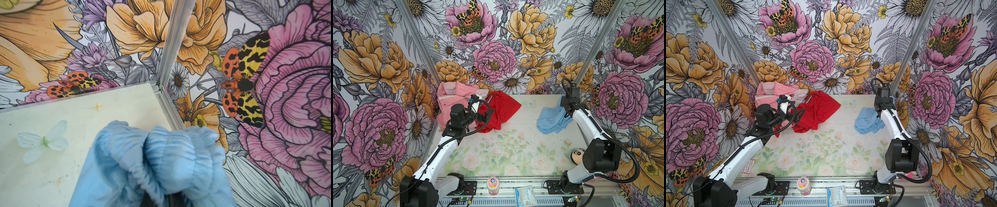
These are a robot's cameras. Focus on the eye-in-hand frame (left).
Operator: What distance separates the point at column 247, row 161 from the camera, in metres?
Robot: Maybe 0.263m.
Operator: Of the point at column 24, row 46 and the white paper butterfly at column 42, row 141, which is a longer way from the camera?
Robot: The white paper butterfly at column 42, row 141 sits farther back.
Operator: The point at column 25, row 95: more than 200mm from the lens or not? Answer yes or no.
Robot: yes
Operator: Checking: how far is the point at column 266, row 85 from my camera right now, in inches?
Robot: It's roughly 7.8in from the lens.
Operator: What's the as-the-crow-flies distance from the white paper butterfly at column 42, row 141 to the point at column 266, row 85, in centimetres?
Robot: roughly 50.6cm
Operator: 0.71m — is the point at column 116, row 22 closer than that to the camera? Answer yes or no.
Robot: yes
